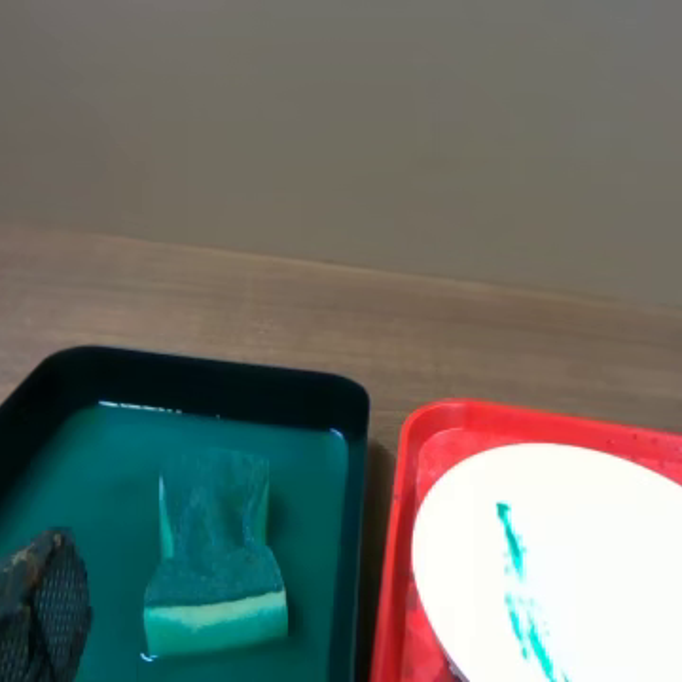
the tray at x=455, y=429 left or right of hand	right
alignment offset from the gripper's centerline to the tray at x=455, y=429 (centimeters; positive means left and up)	-4, -15
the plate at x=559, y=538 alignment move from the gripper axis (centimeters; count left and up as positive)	-9, -17
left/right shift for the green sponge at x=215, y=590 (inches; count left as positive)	3
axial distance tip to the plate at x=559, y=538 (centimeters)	18
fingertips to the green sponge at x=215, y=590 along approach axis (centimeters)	10
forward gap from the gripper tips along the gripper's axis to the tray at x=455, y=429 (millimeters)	265
